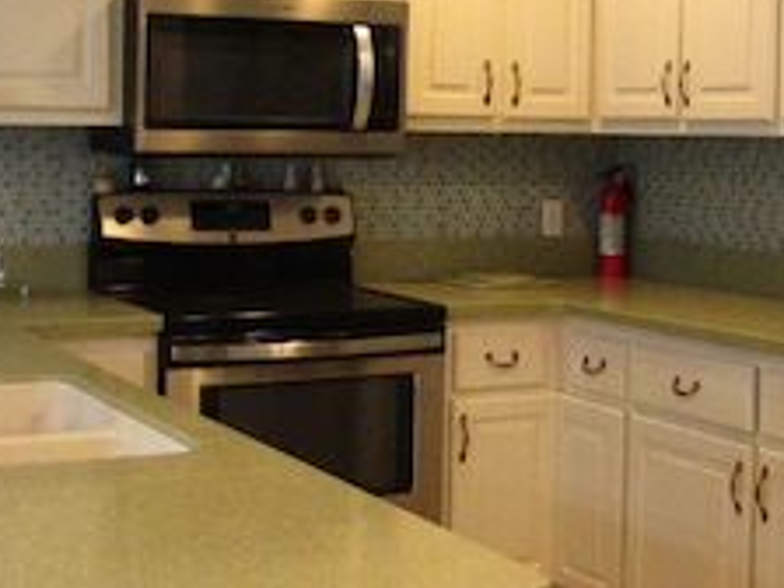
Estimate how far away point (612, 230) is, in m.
4.660
